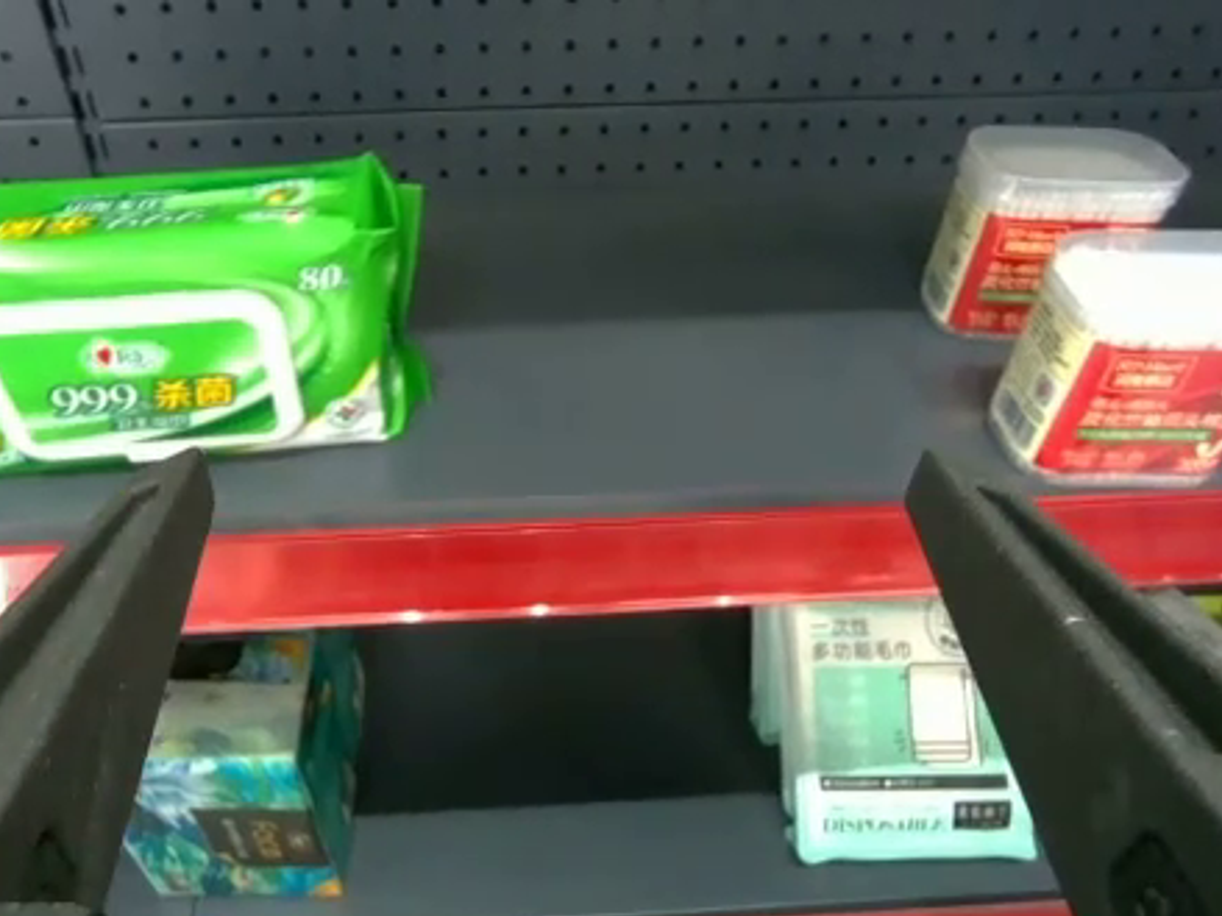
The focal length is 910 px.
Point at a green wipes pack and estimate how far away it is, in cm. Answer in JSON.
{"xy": [137, 307], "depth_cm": 31.7}
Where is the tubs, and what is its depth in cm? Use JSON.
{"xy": [1153, 332], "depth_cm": 31.4}
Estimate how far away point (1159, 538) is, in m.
0.362
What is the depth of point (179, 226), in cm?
31.6
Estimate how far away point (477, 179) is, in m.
0.561
